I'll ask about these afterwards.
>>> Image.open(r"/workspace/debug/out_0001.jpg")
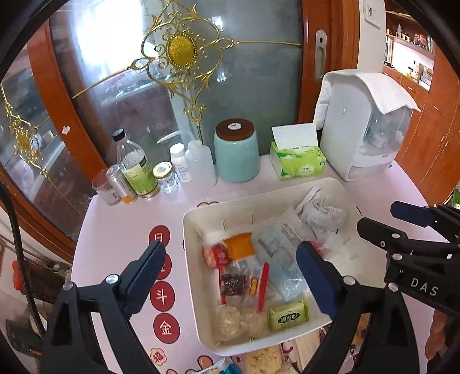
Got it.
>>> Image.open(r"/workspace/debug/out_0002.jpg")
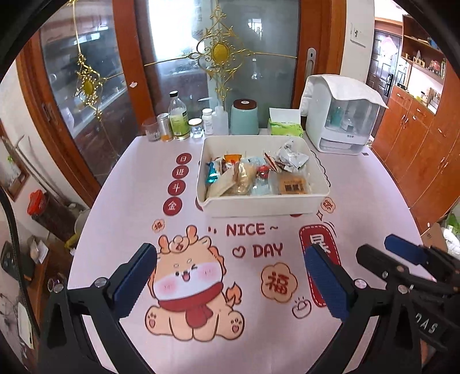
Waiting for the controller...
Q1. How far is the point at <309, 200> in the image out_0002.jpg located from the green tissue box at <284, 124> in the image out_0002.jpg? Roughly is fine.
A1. Close to 36 cm.

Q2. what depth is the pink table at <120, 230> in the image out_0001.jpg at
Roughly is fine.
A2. I'd say 39 cm.

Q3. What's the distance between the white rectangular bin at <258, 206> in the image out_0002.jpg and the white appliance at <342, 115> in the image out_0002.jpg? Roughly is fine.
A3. roughly 46 cm

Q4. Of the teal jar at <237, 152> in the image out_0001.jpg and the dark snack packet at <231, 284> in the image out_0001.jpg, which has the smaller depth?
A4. It looks like the dark snack packet is nearer.

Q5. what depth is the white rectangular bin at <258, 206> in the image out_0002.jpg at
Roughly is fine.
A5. 39 cm, roughly.

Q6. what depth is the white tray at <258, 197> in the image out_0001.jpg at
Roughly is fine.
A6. 32 cm or so.

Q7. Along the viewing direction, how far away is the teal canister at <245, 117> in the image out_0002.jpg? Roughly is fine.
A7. Depth: 59 cm.

